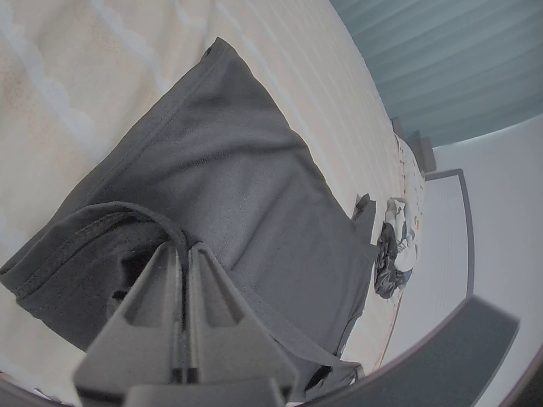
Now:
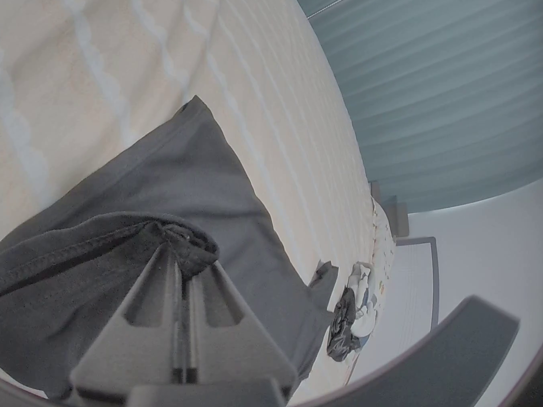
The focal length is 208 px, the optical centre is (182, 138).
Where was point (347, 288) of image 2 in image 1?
[385, 223]
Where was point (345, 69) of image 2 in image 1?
[347, 7]
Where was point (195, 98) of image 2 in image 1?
[218, 39]
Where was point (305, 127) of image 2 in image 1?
[321, 64]
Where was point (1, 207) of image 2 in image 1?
[53, 172]
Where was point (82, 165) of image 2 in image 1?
[127, 117]
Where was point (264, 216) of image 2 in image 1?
[302, 148]
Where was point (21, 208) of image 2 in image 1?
[74, 169]
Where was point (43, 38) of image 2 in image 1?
[59, 7]
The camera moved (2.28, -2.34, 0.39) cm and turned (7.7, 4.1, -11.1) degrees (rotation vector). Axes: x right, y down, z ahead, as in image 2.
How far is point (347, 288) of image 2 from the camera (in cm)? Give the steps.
Same point in image 1: (385, 223)
Lens distortion: too large to triangulate
Depth by eye ≈ 44.2 cm
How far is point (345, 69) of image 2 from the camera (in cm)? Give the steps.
Same point in image 1: (347, 7)
Lens distortion: too large to triangulate
Depth by eye ≈ 112.1 cm
